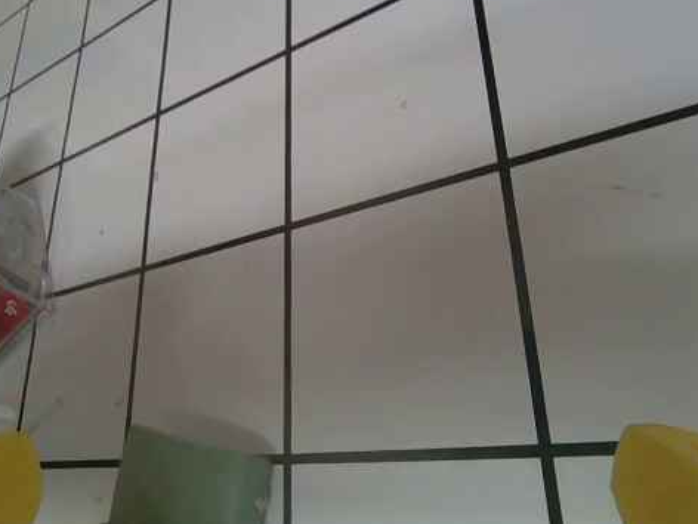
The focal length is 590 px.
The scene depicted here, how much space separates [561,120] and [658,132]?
0.03 m

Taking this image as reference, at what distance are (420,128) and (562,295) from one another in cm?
9.1

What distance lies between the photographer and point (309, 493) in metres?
0.22

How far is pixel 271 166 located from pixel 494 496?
0.570 ft

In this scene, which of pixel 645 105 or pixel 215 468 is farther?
pixel 215 468

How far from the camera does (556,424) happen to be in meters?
0.19

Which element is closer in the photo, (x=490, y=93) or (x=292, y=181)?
(x=490, y=93)

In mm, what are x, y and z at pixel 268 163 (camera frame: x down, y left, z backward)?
(-48, 40, -284)

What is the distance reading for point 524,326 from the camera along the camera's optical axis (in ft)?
0.65

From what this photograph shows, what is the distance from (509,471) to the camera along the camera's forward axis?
0.19m

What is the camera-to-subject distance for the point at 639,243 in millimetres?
187

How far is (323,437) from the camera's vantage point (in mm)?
227

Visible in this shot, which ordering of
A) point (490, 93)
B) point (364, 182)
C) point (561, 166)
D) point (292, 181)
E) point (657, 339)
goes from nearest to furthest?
1. point (657, 339)
2. point (561, 166)
3. point (490, 93)
4. point (364, 182)
5. point (292, 181)

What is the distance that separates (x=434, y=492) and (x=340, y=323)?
7.2 centimetres

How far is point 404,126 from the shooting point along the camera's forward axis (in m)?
0.25

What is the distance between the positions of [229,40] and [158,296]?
151mm

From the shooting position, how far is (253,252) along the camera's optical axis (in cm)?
27.3

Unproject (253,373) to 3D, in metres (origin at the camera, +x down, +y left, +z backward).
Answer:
(0.048, 0.042, -0.253)

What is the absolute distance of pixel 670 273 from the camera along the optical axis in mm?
180

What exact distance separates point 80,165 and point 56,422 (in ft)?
0.55

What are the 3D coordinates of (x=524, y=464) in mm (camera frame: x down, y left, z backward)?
(63, -54, -187)

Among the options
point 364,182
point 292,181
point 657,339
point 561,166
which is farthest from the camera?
point 292,181

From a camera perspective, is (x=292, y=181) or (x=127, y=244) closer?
(x=292, y=181)
